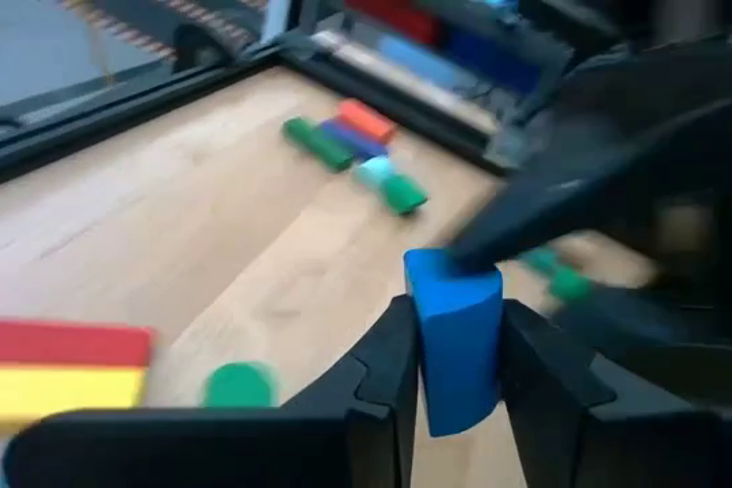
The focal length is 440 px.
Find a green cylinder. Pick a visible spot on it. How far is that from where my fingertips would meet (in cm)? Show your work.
Where the fingertips would meet: at (453, 325), depth ≈ 11.0 cm
Green cylinder: at (298, 129), depth ≈ 42.8 cm
Forward = object depth - fingertip depth = 42.8 - 11.0 = 31.8 cm
Right of the fingertips ≈ -12.1 cm
Down from the fingertips ≈ -13.5 cm
Distance = √(forward² + right² + down²) = √(31.8² + (-12.1)² + (-13.5)²) = 36.6 cm
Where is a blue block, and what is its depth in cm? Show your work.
Position in the image: (458, 298)
Edges: (453, 271), (469, 428)
Span in the image = √((469 - 453)² + (428 - 271)²) = 158 px
True span ≈ 3.5 cm
Distance from the camera = focal length × true span / span in the image = 440 × 3.5 / 158 = 9.7 cm
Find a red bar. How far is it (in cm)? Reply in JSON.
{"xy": [19, 340], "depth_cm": 20.9}
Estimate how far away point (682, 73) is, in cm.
10.6
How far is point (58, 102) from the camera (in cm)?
154.4
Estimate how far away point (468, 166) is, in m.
0.534
